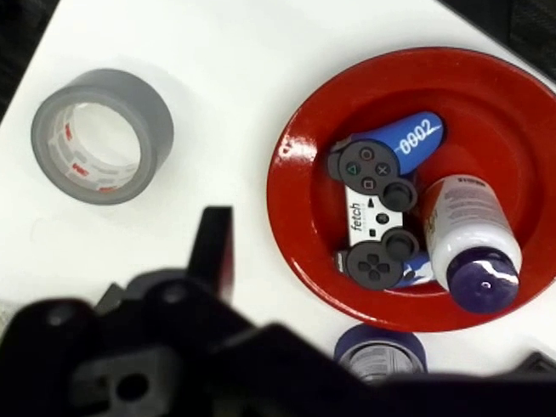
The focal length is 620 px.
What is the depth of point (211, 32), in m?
0.495
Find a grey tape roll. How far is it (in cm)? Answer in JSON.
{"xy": [104, 136], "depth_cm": 53.9}
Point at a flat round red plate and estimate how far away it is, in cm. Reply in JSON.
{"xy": [512, 103], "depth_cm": 48.4}
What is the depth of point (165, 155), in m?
0.523
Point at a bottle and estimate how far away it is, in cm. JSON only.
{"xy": [469, 221], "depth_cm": 45.5}
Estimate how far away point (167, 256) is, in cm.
58.1
